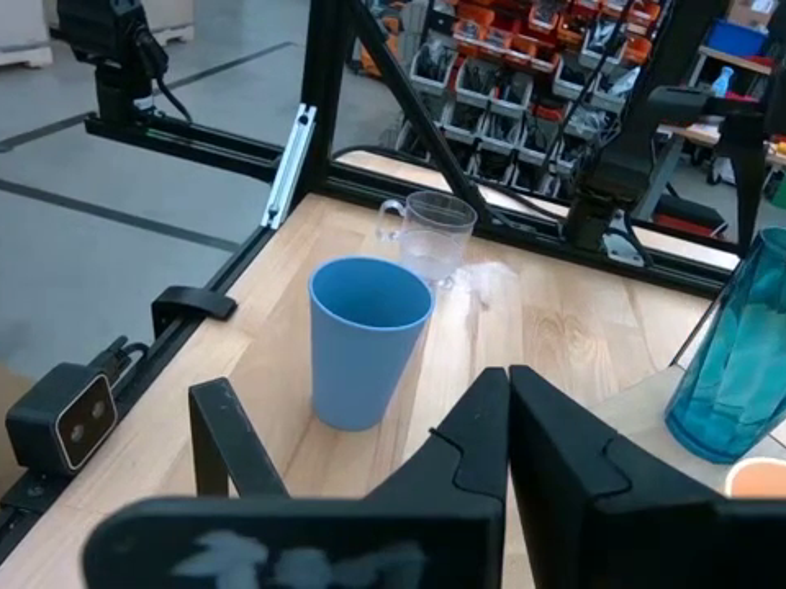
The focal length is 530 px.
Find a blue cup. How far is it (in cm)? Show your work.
Location: (372, 296)
Edges: (371, 259), (371, 426)
Size in pixels = 426 − 259 = 167 px
Actual size ≈ 11.9 cm
Depth = focal length × actual size ÷ size in pixels = 530 × 11.9 ÷ 167 = 37.8 cm
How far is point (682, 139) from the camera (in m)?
2.325
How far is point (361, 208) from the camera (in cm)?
66.9
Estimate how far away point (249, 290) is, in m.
0.481
